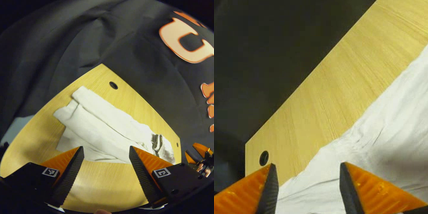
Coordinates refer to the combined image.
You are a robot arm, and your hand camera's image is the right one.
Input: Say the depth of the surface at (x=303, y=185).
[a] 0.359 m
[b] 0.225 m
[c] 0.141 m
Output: [a] 0.359 m
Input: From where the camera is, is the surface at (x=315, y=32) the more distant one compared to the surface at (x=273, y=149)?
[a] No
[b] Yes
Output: [a] No
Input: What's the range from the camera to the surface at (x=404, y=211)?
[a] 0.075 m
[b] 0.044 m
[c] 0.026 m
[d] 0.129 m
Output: [a] 0.075 m
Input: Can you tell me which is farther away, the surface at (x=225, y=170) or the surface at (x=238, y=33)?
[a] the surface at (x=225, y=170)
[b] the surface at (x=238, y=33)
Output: [a] the surface at (x=225, y=170)
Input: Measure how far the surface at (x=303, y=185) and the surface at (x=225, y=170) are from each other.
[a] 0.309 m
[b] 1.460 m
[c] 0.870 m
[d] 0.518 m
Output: [d] 0.518 m
